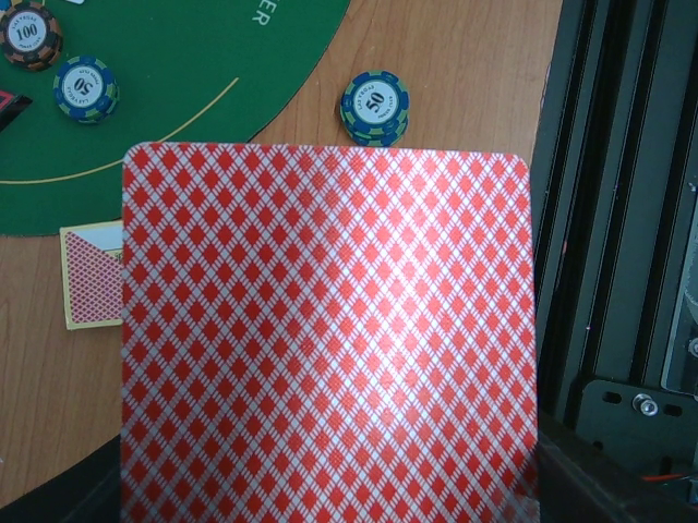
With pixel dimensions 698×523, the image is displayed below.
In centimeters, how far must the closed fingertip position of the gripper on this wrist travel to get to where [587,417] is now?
22.2

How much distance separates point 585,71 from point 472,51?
0.252 feet

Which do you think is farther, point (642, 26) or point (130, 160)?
point (642, 26)

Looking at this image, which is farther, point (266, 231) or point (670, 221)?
point (670, 221)

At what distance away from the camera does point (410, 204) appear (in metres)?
0.066

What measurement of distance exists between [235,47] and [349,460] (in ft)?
0.931

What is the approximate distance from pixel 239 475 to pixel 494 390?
0.041 m

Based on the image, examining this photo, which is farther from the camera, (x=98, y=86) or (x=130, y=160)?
(x=98, y=86)

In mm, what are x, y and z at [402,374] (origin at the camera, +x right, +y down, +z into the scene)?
(9, 17, 64)

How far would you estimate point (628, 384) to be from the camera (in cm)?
25.2

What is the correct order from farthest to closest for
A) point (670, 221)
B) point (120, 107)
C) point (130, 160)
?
point (120, 107) → point (670, 221) → point (130, 160)

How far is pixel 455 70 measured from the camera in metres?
0.269

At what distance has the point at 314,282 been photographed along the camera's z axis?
0.063 metres

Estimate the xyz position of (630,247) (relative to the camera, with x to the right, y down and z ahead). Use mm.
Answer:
(177, -10, 262)

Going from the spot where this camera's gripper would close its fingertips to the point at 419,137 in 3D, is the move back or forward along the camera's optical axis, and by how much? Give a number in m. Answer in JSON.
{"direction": "forward", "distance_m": 0.175}

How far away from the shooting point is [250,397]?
2.40 inches

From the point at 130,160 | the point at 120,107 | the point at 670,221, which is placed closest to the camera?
the point at 130,160

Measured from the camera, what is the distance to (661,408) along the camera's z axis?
0.813ft

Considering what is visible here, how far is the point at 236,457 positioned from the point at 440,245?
44 mm

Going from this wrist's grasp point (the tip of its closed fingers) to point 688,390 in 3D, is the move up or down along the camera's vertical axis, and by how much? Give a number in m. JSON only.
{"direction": "down", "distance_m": 0.043}

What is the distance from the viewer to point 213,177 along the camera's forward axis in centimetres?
6.2

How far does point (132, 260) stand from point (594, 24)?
0.325 meters

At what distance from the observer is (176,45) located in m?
0.280

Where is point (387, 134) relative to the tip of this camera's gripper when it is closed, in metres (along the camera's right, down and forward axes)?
(0.025, -0.114, 0.166)

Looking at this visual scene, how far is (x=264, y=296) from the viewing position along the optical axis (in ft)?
0.204

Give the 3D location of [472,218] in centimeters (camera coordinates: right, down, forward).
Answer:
(2.0, -0.7, 6.8)
